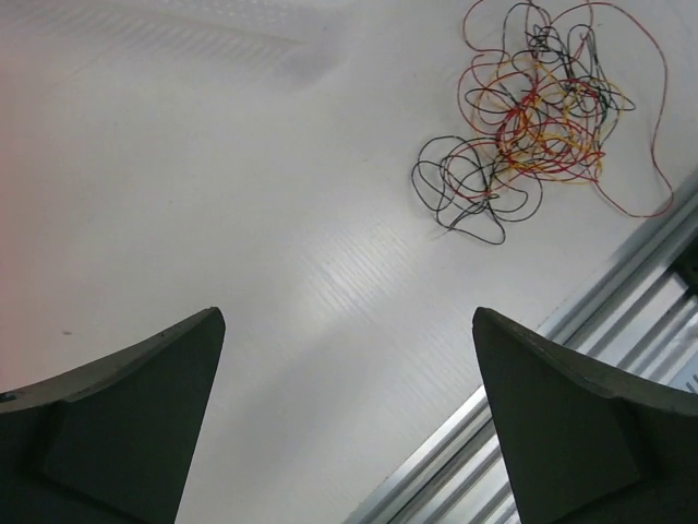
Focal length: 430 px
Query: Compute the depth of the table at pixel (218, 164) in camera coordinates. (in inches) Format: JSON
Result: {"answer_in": 15.1}
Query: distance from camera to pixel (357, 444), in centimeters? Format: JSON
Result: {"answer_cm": 37.5}
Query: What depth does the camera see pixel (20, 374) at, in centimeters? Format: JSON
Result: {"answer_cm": 35.1}
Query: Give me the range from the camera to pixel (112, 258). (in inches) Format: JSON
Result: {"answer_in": 14.4}
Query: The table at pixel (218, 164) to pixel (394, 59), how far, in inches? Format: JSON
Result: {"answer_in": 7.8}
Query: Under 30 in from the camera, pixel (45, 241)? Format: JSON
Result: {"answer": true}
